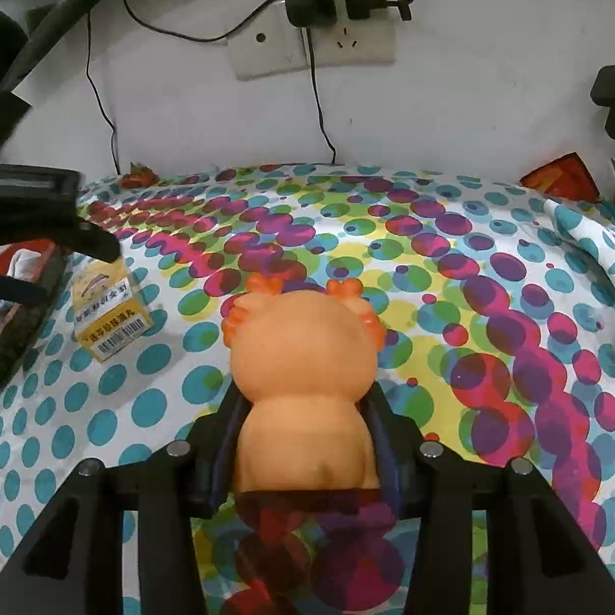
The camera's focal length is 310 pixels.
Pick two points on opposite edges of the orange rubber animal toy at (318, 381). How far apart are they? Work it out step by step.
True size ≈ 4.5 cm
Edge pixels: (236, 384), (374, 379)
Apparent size = sqrt((374 - 236)^2 + (384 - 379)^2) = 138 px
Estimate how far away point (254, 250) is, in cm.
23.6
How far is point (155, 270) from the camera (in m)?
0.244
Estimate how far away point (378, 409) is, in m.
0.093
